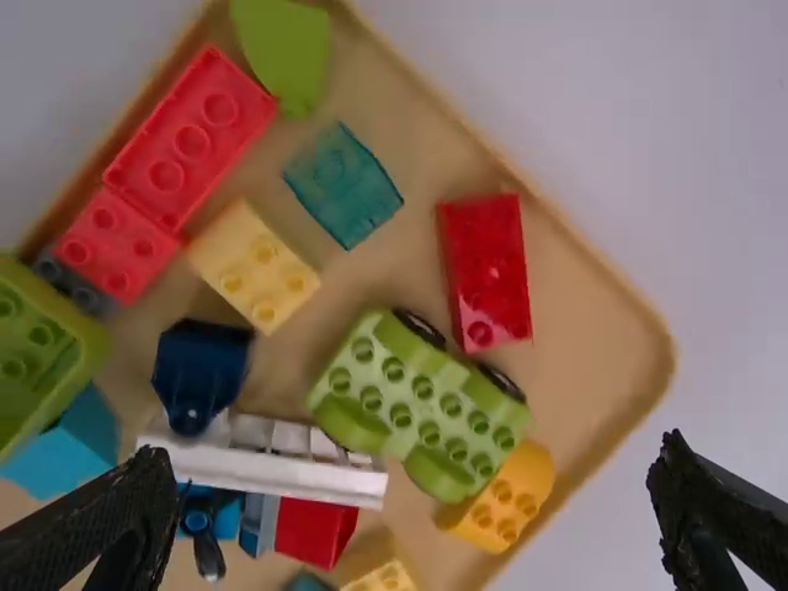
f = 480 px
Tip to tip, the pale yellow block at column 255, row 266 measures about 4.5 cm.
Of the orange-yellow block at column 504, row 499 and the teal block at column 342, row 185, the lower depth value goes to the teal block.
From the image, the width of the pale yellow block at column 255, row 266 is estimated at 3.2 cm.
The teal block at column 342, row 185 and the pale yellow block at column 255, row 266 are 4.7 cm apart.
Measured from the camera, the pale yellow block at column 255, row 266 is 18.8 cm away.
